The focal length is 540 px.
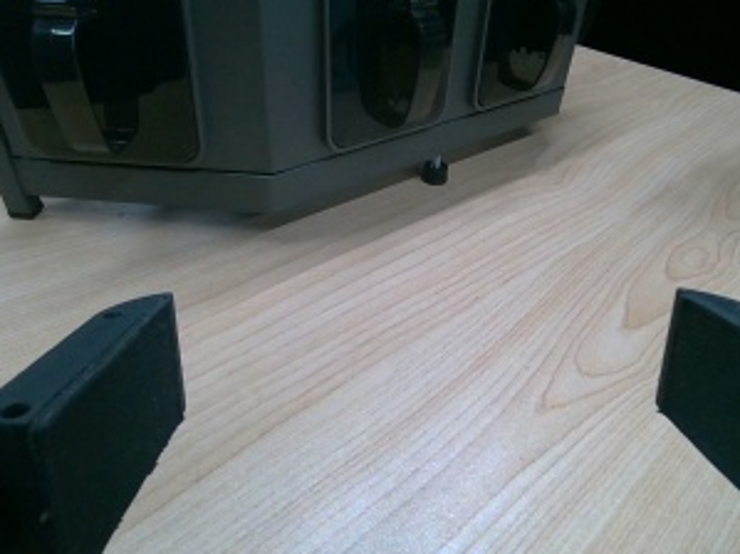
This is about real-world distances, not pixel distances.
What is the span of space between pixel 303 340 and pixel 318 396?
30 millimetres

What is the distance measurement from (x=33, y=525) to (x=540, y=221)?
28.7 cm

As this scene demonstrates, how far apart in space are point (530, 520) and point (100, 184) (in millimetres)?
229

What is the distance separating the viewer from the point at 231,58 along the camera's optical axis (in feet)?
0.696

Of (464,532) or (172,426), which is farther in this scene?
(464,532)

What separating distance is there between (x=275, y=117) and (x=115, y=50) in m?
0.065

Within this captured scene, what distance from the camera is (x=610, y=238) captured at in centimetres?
29.7

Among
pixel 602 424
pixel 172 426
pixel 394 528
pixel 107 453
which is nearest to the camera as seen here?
pixel 107 453

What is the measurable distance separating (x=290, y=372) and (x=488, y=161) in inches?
9.17

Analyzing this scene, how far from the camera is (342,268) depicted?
0.253m

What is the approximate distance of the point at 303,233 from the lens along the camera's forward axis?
0.276m

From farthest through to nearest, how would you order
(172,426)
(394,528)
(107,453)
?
(394,528)
(172,426)
(107,453)

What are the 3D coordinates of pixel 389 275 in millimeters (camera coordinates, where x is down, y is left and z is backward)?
(0, -9, -252)

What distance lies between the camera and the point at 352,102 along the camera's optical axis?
251 mm

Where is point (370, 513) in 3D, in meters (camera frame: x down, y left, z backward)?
(0.069, 0.000, -0.156)

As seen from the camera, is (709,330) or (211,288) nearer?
(709,330)

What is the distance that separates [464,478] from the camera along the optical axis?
0.168 m

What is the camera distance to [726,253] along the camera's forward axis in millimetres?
294

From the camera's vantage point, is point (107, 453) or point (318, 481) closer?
point (107, 453)

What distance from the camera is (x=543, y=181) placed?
13.74 inches

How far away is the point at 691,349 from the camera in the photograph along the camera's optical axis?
3.58 inches

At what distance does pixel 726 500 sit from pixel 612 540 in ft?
0.147

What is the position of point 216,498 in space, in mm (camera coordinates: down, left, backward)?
(65, 45, -155)
